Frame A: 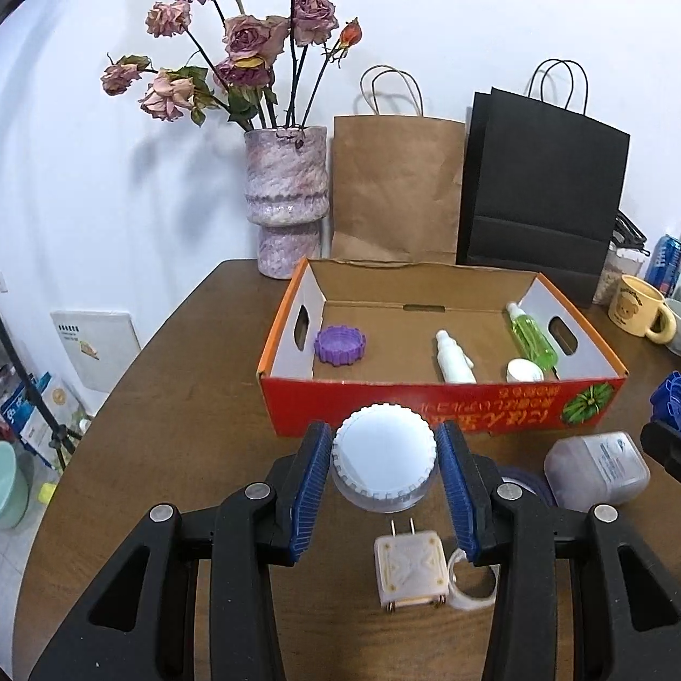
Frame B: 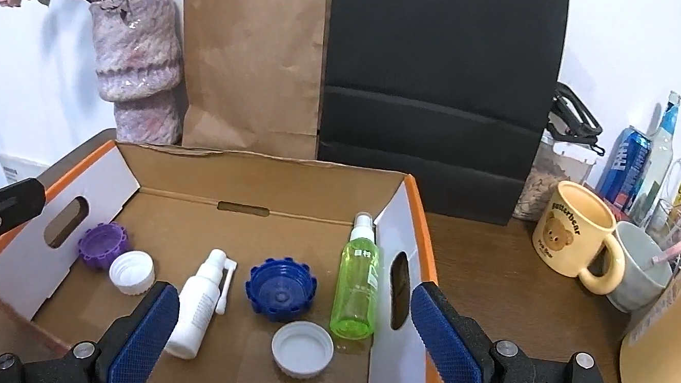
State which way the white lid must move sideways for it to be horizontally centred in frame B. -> right
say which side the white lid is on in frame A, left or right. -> right
